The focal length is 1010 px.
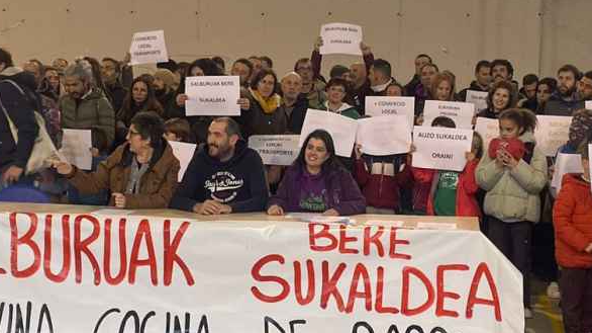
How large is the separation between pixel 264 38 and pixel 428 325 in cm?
1053

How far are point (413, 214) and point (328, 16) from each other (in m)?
7.65

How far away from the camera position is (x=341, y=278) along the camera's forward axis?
22.2ft

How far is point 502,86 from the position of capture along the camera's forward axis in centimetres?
964

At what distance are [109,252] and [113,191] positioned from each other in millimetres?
1400

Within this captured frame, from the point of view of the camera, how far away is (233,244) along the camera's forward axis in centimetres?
691

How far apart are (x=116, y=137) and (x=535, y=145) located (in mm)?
4058

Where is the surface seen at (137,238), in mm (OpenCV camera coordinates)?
(-1096, 498, 7033)

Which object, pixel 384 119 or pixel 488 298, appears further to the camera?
pixel 384 119

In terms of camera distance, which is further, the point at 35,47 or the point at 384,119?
the point at 35,47

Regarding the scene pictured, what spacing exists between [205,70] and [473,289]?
15.7 ft

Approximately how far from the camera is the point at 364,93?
11.2 metres

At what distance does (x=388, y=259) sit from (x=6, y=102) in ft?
13.1

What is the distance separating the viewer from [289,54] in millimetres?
16611

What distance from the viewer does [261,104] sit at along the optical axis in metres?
9.91

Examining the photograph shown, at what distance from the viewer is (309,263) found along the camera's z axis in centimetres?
680

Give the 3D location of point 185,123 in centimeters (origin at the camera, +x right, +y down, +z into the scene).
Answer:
(-101, -39, 931)

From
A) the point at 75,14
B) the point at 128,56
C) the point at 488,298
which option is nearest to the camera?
the point at 488,298

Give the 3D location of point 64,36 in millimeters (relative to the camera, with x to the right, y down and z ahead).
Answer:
(-3849, -2145, 16932)

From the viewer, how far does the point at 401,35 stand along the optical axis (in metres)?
16.3

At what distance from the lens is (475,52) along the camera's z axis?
16.2 metres

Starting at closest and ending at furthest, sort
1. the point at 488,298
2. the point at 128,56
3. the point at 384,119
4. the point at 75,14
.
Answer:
1. the point at 488,298
2. the point at 384,119
3. the point at 128,56
4. the point at 75,14
